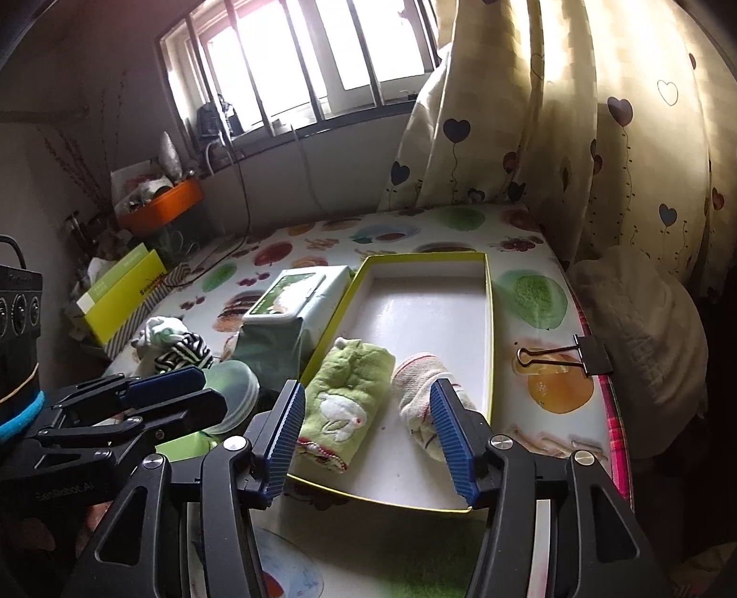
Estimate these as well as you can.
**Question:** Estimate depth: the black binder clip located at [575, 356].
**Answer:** Looks like 21.8 cm.

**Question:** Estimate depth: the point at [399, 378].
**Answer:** Looks like 20.5 cm.

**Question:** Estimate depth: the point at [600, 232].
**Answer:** Looks like 50.9 cm.

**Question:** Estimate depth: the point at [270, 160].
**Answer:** Looks like 63.9 cm.

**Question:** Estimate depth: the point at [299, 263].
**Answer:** Looks like 49.7 cm.

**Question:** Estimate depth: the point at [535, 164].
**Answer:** Looks like 46.0 cm.

